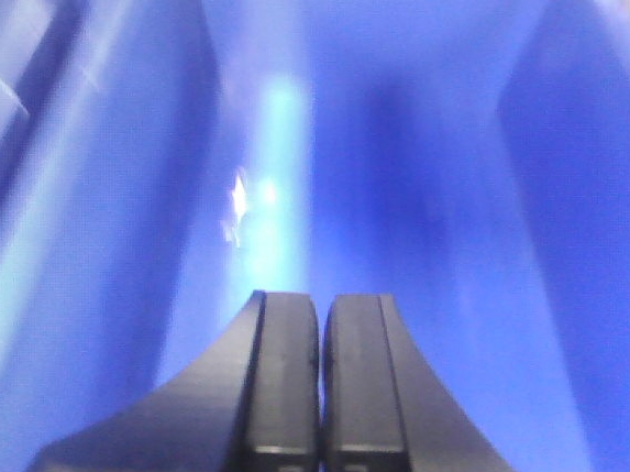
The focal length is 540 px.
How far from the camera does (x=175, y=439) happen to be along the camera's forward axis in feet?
0.228

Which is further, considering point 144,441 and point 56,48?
point 56,48

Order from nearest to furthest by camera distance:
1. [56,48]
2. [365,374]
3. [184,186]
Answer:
[365,374] < [56,48] < [184,186]

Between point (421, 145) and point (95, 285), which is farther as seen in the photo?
point (421, 145)

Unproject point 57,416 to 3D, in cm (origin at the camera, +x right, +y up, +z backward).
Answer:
(-11.8, -8.3, -25.4)

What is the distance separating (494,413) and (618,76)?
242mm

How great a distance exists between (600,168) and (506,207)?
0.367 feet

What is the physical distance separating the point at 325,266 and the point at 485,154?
201mm

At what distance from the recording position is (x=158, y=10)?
0.379 metres

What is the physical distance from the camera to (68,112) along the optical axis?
11.07 inches

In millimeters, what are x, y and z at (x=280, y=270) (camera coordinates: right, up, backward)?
(-27, -27, -434)

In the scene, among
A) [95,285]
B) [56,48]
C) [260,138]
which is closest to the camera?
[95,285]

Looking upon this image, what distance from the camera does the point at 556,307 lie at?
419mm

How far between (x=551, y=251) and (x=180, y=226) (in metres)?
0.295

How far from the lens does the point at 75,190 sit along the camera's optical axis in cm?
25.8

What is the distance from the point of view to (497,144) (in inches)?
20.70

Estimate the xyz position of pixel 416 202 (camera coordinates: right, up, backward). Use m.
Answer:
(0.089, 0.029, -0.481)

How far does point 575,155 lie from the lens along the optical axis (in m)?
0.407

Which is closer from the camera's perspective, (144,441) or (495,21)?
(144,441)

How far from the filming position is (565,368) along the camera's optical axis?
400 mm

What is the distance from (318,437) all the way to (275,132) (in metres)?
0.454

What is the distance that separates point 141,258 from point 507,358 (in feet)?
0.881

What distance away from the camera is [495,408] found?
383 mm
